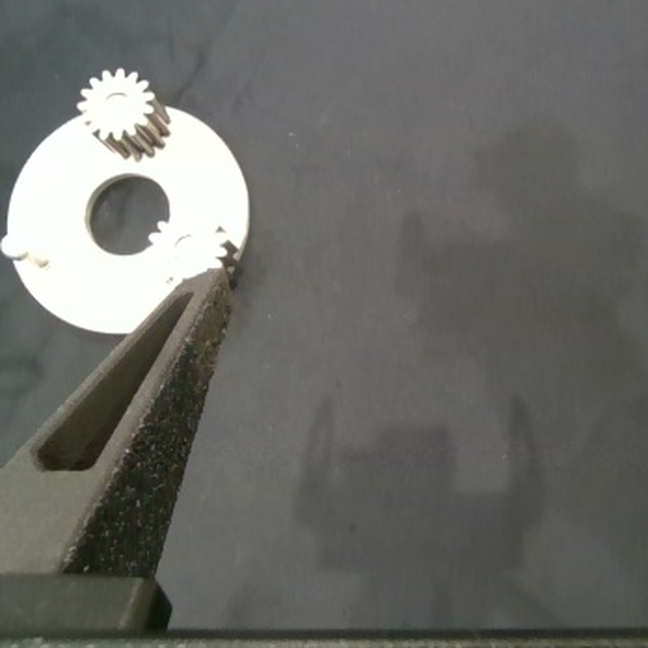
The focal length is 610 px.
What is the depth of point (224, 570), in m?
0.322
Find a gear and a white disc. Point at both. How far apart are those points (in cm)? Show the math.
Gear: at (125, 114), depth ~ 33.0 cm
White disc: at (99, 287), depth ~ 34.3 cm
Difference in the image plane ~ 9.7 cm
Depth difference = 34.3 - 33.0 = 1.3 cm
Distance = sqrt(difference in the image plane**2 + depth difference**2) = sqrt(9.7**2 + 1.3**2) = 9.8 cm
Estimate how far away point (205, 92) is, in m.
0.367
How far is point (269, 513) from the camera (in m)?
0.327
